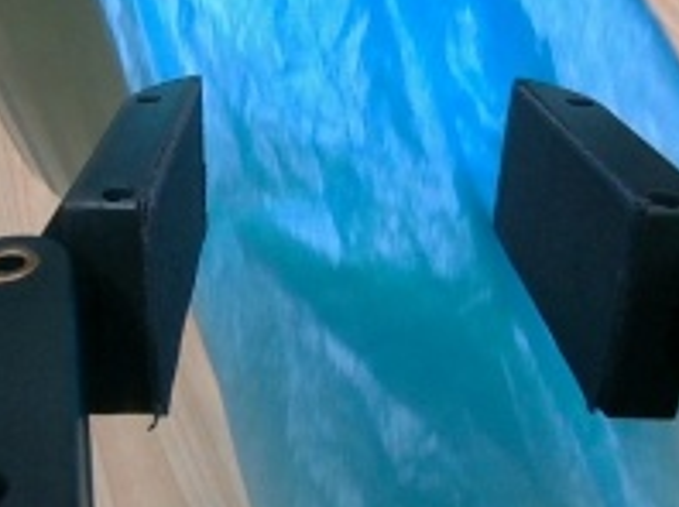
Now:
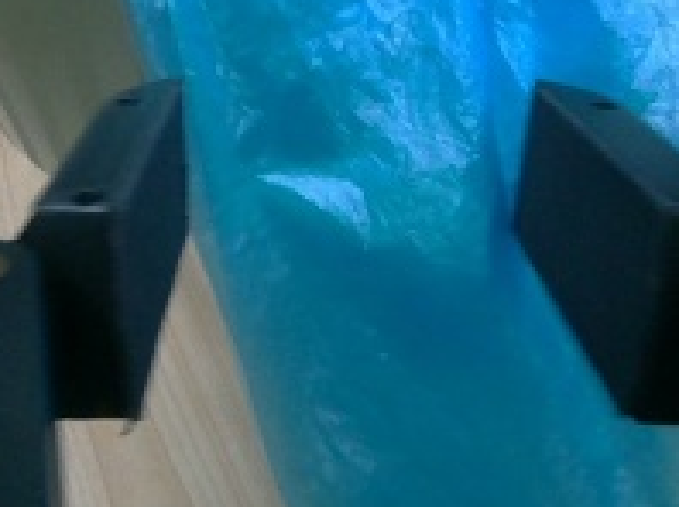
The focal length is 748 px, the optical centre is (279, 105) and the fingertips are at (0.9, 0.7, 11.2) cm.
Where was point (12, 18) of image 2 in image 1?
[31, 66]
